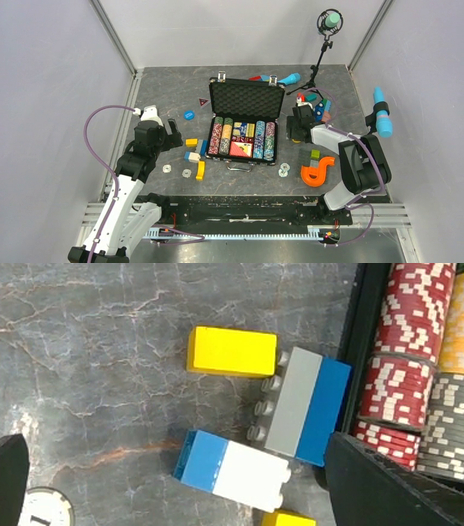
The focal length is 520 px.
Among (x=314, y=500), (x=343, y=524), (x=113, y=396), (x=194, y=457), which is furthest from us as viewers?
(x=314, y=500)

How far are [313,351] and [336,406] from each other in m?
0.050

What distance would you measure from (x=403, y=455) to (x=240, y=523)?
0.106 m

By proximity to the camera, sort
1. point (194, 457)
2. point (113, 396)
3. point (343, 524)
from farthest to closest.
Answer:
1. point (113, 396)
2. point (194, 457)
3. point (343, 524)

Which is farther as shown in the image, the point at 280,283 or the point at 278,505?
the point at 280,283

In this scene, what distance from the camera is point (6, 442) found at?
129 mm

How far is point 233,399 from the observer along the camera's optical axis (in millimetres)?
336

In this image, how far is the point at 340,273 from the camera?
0.361 metres

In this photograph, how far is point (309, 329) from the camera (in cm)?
35.2

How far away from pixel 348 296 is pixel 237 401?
106mm

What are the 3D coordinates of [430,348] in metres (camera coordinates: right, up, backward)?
(0.117, 0.027, -0.319)

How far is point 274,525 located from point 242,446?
5.4cm

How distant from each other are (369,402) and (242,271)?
0.381 feet

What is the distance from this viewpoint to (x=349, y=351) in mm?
334

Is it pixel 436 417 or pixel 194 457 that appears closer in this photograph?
pixel 194 457

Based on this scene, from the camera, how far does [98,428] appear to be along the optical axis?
1.030ft

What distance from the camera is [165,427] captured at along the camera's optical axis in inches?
12.77

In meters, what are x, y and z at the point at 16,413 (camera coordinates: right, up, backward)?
(-0.130, -0.012, -0.302)

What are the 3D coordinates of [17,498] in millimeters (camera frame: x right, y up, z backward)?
(-58, -28, -135)

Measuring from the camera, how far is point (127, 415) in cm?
31.9

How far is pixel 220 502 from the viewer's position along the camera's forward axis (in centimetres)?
33.0

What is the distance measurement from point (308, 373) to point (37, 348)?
6.46 inches

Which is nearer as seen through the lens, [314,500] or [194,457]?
[194,457]
